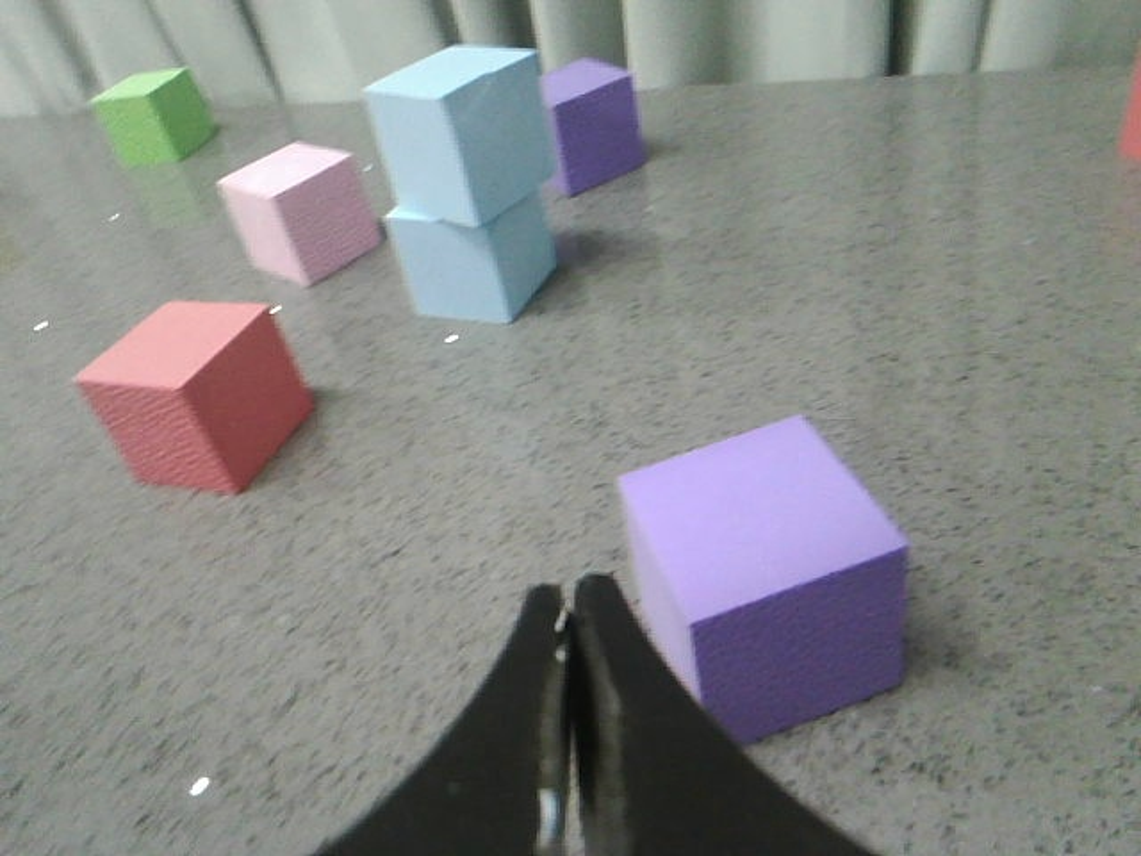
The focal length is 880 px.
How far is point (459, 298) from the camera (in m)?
0.47
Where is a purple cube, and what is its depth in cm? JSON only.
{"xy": [771, 562], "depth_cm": 23.0}
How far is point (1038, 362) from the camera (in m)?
0.36
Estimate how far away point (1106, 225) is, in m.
0.43
